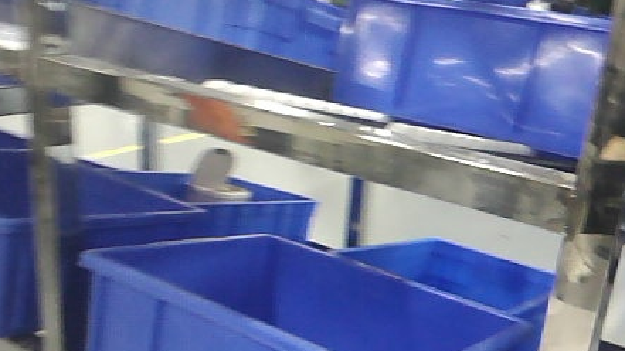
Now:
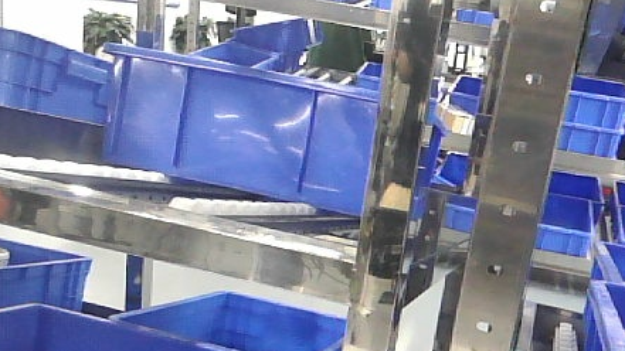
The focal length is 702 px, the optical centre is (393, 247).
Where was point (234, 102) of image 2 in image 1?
[459, 44]
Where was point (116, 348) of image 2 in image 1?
[334, 280]
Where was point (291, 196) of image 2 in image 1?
[508, 136]
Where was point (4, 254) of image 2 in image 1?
[246, 193]
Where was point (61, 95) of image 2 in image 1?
[300, 42]
